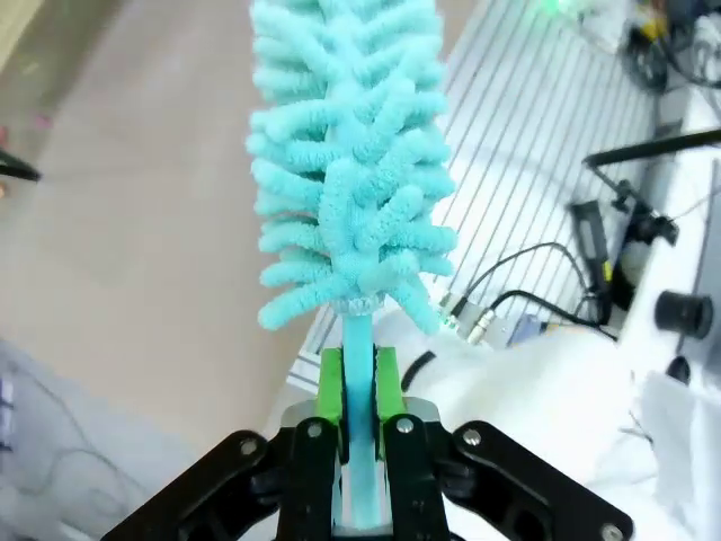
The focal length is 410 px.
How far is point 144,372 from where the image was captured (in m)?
0.435

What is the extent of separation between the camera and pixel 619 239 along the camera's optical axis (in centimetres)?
71.1

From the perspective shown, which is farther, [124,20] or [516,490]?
[124,20]

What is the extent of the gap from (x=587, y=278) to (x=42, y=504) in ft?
6.809

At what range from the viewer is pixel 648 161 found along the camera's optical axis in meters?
0.706

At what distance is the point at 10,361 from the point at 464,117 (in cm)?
163.5

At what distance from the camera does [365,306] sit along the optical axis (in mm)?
119

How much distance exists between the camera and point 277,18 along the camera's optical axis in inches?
3.88

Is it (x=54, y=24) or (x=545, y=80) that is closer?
(x=54, y=24)

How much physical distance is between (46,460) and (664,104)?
227.8 centimetres

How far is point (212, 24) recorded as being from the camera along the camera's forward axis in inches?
15.87

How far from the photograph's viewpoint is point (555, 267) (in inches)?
26.70

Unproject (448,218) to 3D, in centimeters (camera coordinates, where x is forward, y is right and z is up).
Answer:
(63.2, 13.9, 9.3)

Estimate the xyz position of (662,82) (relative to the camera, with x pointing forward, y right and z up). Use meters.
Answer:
(0.683, 0.700, 0.449)

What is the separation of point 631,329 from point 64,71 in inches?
37.73

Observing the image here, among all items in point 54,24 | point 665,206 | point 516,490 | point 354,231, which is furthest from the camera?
point 665,206

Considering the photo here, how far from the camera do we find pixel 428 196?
11.8cm

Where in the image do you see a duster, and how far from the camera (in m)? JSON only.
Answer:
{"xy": [350, 169], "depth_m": 0.101}
